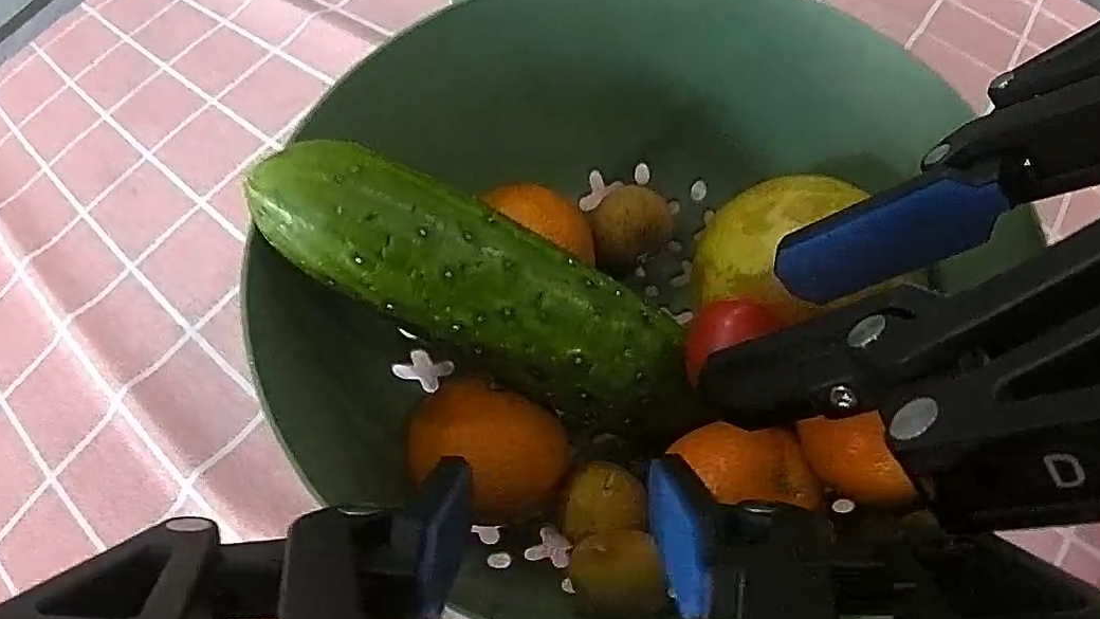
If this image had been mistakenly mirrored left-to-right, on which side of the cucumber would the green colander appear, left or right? left
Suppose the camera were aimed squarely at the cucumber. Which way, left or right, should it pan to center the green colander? right
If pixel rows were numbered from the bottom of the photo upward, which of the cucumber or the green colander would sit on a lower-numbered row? the cucumber
